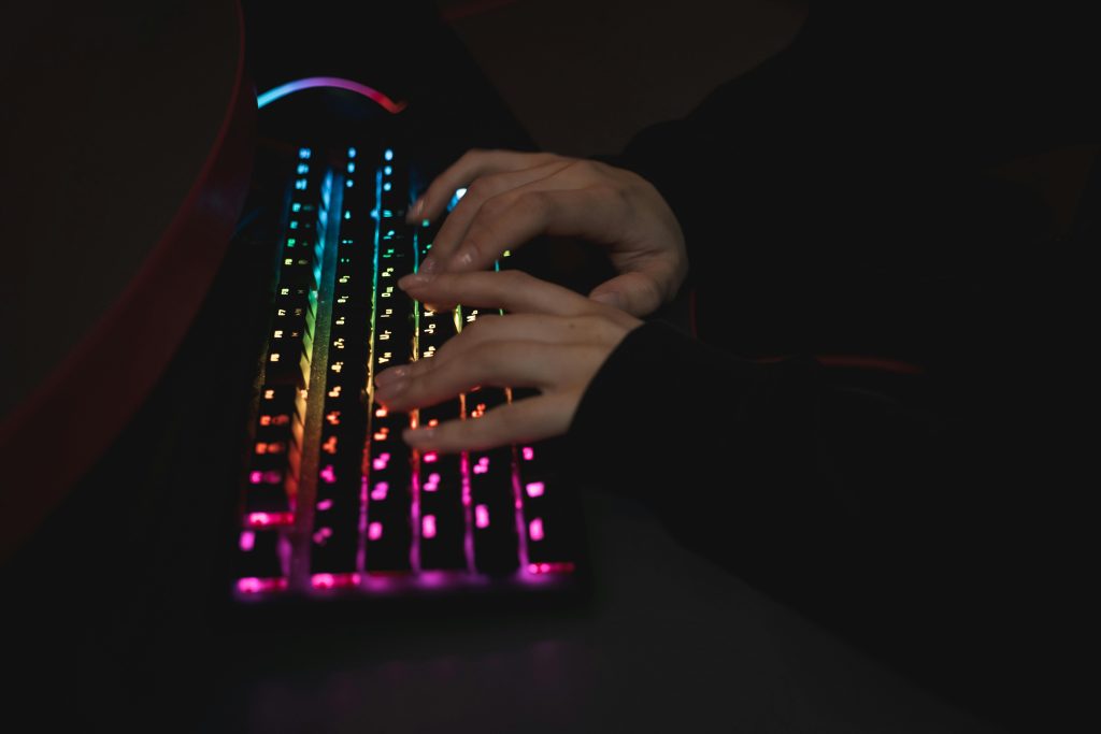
the depth at the mechanical keyboard at (353, 443)? Report lengths in meters.
0.424
